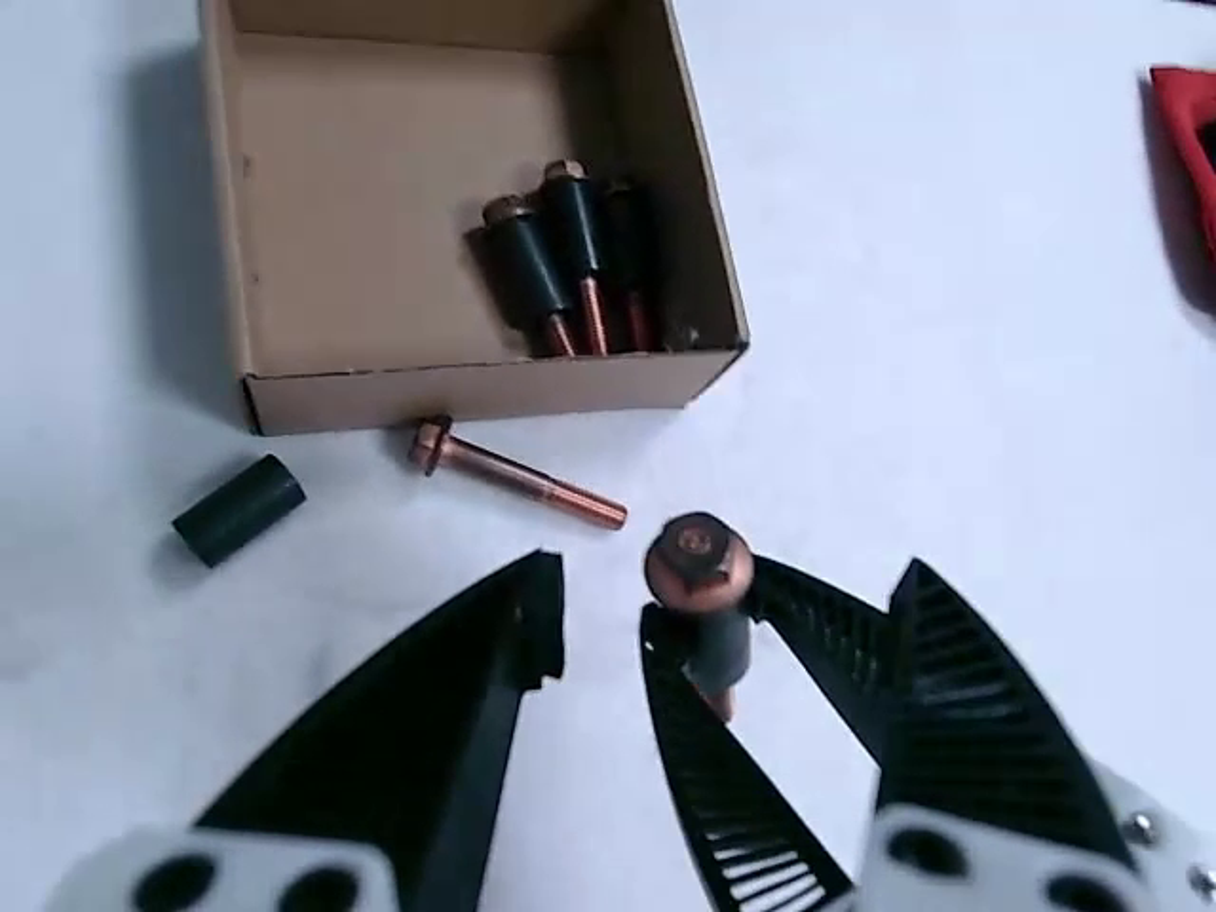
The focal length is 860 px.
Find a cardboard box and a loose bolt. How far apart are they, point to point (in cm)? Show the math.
Cardboard box: at (361, 209), depth ≈ 31.4 cm
Loose bolt: at (523, 475), depth ≈ 29.3 cm
Difference across the image ≈ 11.4 cm
Depth difference = 31.4 - 29.3 = 2.1 cm
Total distance = √(difference across the image² + depth difference²) = √(11.4² + 2.1²) = 11.6 cm
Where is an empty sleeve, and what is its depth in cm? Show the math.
Position in the image: (240, 510)
Edge pixels: (220, 484), (258, 535)
Size in pixels = √((258 - 220)² + (535 - 484)²) = 64 px
Actual size ≈ 1.9 cm
Depth = focal length × actual size / size in pixels = 860 × 1.9 / 64 = 25.5 cm
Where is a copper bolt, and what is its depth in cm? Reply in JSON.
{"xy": [696, 565], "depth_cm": 16.6}
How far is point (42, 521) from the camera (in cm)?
25.4
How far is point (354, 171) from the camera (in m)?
0.318
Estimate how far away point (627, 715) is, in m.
0.284
